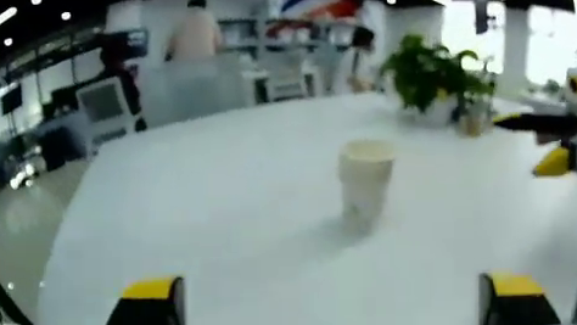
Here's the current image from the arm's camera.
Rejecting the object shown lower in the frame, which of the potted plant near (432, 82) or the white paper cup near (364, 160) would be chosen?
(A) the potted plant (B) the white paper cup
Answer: (A) the potted plant
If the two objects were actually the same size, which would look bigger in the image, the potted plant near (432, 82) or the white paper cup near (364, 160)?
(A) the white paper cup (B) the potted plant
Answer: (A) the white paper cup
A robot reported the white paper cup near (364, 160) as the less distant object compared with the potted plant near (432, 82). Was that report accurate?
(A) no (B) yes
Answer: (B) yes
